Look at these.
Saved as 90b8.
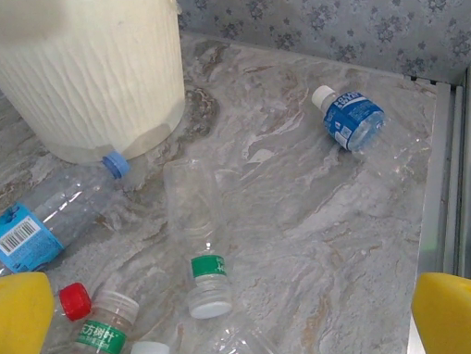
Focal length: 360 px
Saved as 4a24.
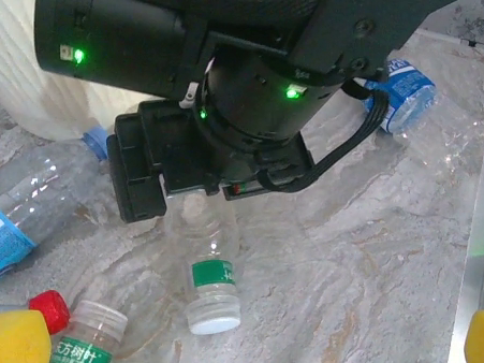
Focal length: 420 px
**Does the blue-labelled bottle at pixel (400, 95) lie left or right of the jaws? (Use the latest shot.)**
right

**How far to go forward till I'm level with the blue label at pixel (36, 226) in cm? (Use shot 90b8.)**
22.1

